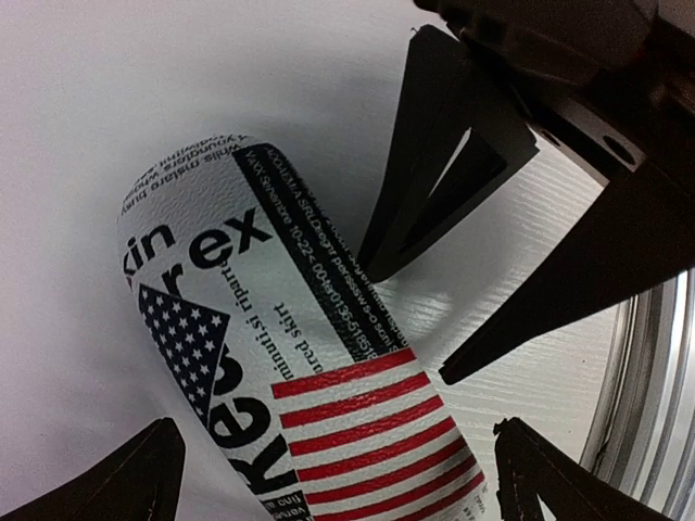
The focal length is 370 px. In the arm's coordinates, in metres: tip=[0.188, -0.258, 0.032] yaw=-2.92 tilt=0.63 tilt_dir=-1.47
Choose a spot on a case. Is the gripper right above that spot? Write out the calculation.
Case: at (326, 411)
Going straight down, the gripper lands at: (336, 445)
Gap right in the image ≈ -0.003 m
Gap up in the image ≈ 0.012 m
Image right, in the arm's axes = (cos(yaw), sin(yaw)) = (cos(-2.92), sin(-2.92)) = (-0.976, -0.220)
Image up, in the arm's axes = (-sin(yaw), cos(yaw)) = (0.220, -0.976)
Move = gap right · image right + gap up · image up = -0.003 · (-0.976, -0.220) + 0.012 · (0.220, -0.976) = (0.006, -0.011) m
New position = tip + move = (0.188, -0.258) + (0.006, -0.011) = (0.194, -0.269) m
Length of the move = √(0.006² + (-0.011)²) = 0.013 m
Lined up (within 0.02 m)? 0.013 < 0.02, so yes
